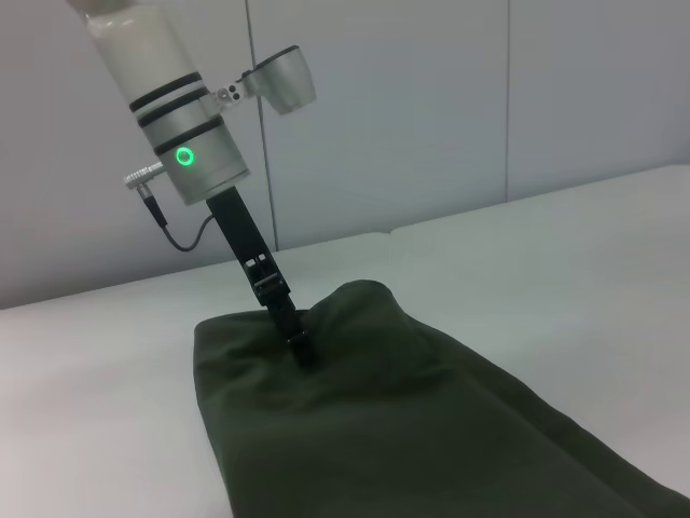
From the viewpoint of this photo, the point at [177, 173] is 47.5 centimeters away.
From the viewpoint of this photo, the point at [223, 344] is 61.5 centimeters away.
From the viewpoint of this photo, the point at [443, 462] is 43.5 centimeters away.
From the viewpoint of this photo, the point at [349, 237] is 91.8 centimeters away.
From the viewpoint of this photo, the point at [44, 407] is 54.7 centimeters away.
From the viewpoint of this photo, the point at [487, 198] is 102.6 centimeters away.
